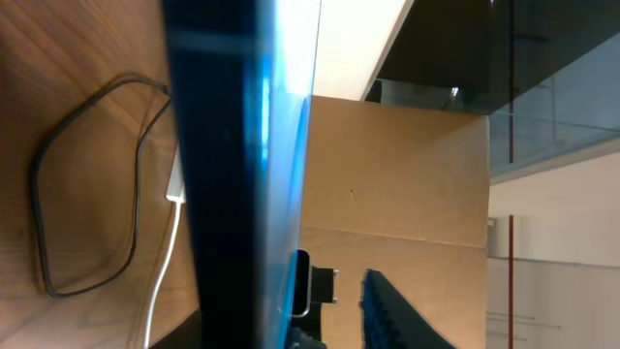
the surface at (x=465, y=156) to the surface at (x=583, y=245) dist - 8 ft
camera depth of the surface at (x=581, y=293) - 8 ft
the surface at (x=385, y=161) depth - 3 ft
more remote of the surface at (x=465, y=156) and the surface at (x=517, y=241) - The surface at (x=517, y=241)
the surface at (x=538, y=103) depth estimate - 7 ft
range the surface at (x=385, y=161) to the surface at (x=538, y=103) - 6 ft
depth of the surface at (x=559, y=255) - 8 ft
